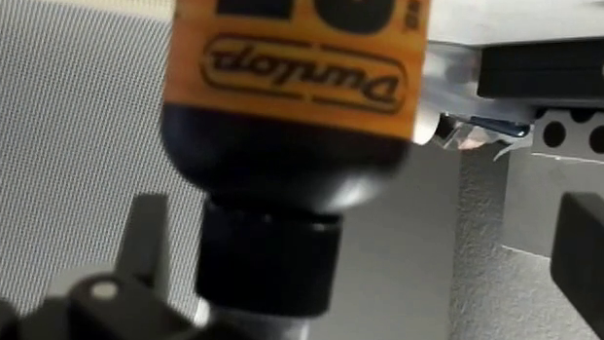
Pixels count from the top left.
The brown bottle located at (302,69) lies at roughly 11.4 cm from the camera.
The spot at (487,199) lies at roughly 69.8 cm from the camera.
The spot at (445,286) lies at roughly 68.5 cm from the camera.
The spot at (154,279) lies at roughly 12.6 cm from the camera.
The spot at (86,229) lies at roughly 47.0 cm from the camera.
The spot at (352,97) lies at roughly 11.6 cm from the camera.
